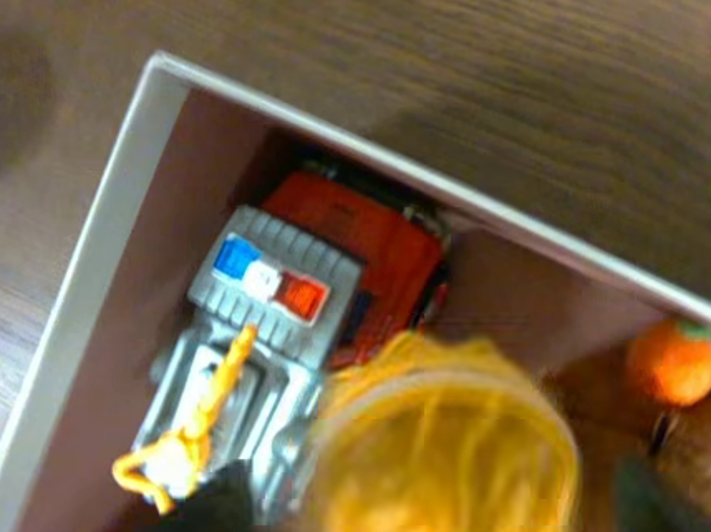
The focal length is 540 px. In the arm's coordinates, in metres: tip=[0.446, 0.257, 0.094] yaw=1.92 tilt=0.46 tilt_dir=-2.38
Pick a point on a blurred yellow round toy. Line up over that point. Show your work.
Blurred yellow round toy: pixel (441, 468)
Spot straight below the gripper: (445, 439)
Gap right in the picture ≈ -0.001 m
Gap up in the picture ≈ -0.006 m
Picture right, in the arm's axes = (cos(yaw), sin(yaw)) = (cos(1.92), sin(1.92)) = (-0.342, 0.940)
Picture up, in the arm's axes = (-sin(yaw), cos(yaw)) = (-0.940, -0.342)
Move = gap right * picture right + gap up * picture up = -0.001 * (-0.342, 0.940) + (-0.006) * (-0.940, -0.342) = (0.006, 0.001) m
New position = tip + move = (0.446, 0.257) + (0.006, 0.001) = (0.452, 0.258) m
Length of the move = sqrt(0.006^2 + 0.001^2) = 0.006 m
Lined up to begin with (within 0.02 m)? 0.006 < 0.02, so yes
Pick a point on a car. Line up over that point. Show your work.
Car: pixel (315, 310)
Spot straight below the gripper: (445, 439)
Gap right in the picture ≈ -0.034 m
Gap up in the picture ≈ 0.029 m
Picture right, in the arm's axes = (cos(yaw), sin(yaw)) = (cos(1.92), sin(1.92)) = (-0.342, 0.940)
Picture up, in the arm's axes = (-sin(yaw), cos(yaw)) = (-0.940, -0.342)
Move = gap right * picture right + gap up * picture up = -0.034 * (-0.342, 0.940) + 0.029 * (-0.940, -0.342) = (-0.016, -0.042) m
New position = tip + move = (0.446, 0.257) + (-0.016, -0.042) = (0.430, 0.215) m
Length of the move = sqrt((-0.016)^2 + (-0.042)^2) = 0.045 m
Lined up to begin with (within 0.02 m)? 0.045 >= 0.02, so no
